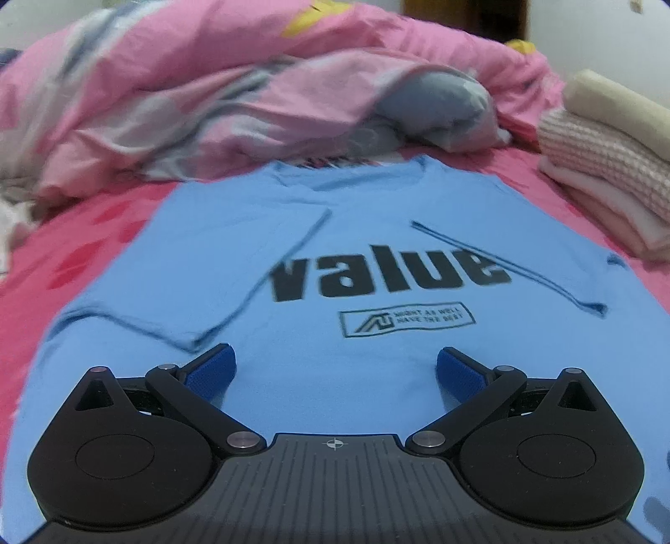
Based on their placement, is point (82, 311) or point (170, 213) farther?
point (170, 213)

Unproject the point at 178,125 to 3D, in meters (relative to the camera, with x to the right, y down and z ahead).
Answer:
(-0.209, -0.198, 0.343)

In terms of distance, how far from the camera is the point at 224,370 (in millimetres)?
129

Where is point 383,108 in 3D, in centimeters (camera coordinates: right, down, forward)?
(6.7, -23.2, 38.9)

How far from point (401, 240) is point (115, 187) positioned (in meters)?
0.388

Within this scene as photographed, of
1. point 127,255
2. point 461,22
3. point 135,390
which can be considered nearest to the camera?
point 135,390

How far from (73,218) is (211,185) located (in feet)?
0.646

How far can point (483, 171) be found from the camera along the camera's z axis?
429 mm

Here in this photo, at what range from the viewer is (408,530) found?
39 millimetres

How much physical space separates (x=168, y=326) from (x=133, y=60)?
35.3cm

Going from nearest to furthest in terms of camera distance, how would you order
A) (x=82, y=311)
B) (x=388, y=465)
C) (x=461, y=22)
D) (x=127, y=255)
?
(x=388, y=465) < (x=82, y=311) < (x=127, y=255) < (x=461, y=22)

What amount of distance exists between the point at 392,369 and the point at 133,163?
0.411 meters

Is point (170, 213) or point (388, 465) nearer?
point (388, 465)

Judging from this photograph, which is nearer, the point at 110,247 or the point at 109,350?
the point at 109,350

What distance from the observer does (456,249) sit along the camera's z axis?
0.795ft

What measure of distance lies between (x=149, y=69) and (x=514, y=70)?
67.4 centimetres

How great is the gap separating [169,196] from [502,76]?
64.7 cm

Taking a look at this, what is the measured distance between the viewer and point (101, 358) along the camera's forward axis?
0.142 metres

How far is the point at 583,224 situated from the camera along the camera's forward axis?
1.050 feet

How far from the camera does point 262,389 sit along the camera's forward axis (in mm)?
140

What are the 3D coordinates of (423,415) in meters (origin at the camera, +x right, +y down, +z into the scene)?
(0.040, 0.064, 0.128)

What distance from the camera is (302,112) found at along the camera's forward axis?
354mm

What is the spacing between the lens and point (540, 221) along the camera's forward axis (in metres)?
0.287
